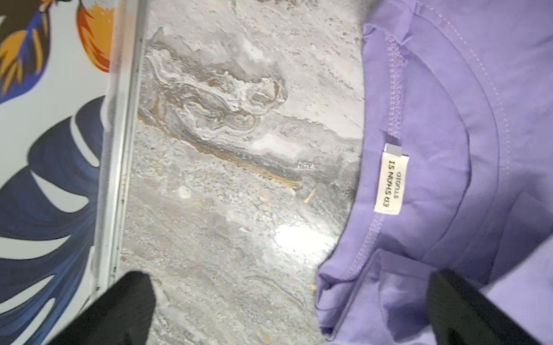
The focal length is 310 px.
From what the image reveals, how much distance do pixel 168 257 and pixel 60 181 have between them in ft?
0.351

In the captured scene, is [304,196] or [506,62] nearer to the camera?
[506,62]

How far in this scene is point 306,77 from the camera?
20.1 centimetres

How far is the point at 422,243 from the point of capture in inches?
8.75

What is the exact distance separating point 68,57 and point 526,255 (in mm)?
342

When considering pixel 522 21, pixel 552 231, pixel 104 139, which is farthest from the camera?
pixel 104 139

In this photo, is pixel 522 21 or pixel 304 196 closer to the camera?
pixel 522 21

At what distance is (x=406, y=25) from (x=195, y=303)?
25.6 cm

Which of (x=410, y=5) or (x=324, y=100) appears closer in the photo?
(x=410, y=5)

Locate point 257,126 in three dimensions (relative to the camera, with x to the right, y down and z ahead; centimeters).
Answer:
(-1.3, -3.2, 22.0)

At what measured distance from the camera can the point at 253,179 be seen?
0.771ft

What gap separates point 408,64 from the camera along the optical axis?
0.181m

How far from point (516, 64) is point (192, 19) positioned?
0.677 ft

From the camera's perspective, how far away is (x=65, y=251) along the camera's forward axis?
308mm

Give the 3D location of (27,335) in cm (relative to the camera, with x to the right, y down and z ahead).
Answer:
(-20.8, 12.4, 30.1)

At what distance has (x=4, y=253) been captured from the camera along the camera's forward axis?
248 mm

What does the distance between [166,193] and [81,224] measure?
12.0cm

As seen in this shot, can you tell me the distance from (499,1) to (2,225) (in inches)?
13.77

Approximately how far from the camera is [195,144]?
236 millimetres

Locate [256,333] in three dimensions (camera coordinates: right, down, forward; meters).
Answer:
(-0.015, 0.118, 0.281)

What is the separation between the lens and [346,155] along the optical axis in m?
0.214

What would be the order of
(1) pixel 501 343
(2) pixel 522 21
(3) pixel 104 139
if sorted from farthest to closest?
(3) pixel 104 139, (2) pixel 522 21, (1) pixel 501 343

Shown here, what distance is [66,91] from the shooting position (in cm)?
24.3
